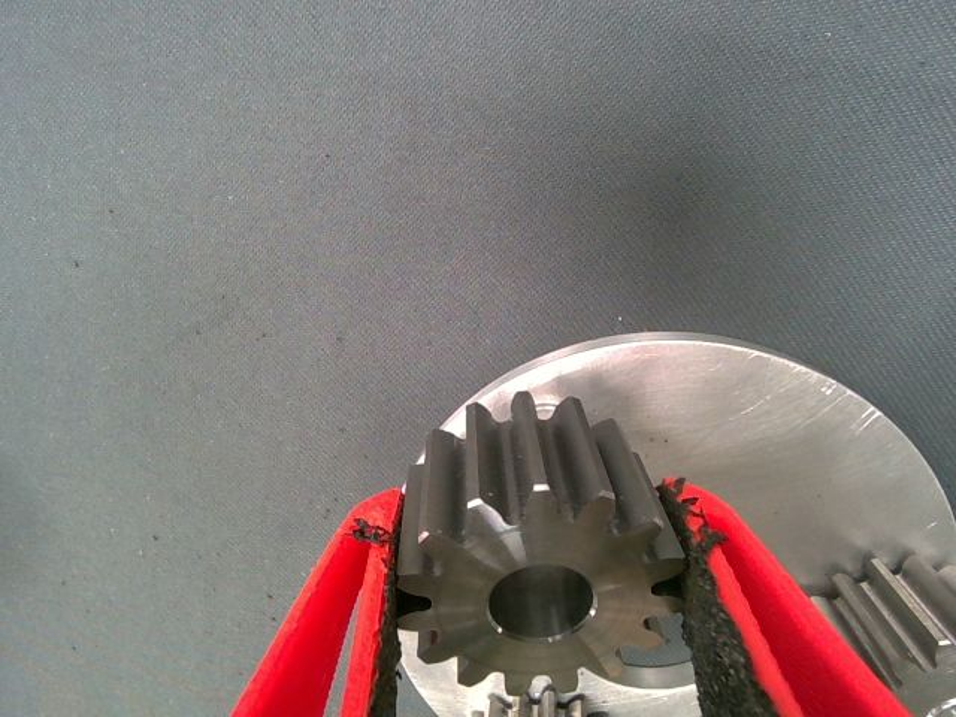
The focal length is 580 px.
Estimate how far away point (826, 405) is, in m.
0.125
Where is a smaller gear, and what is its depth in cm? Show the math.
Location: (532, 553)
Opposite edges: (402, 531), (684, 559)
Size in the image = √((684 − 402)² + (559 − 531)²) = 283 px
Real size ≈ 4.0 cm
Depth = focal length × real size / size in the image = 580 × 4.0 / 283 = 8.2 cm
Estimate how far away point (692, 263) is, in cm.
13.0
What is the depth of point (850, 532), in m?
0.133
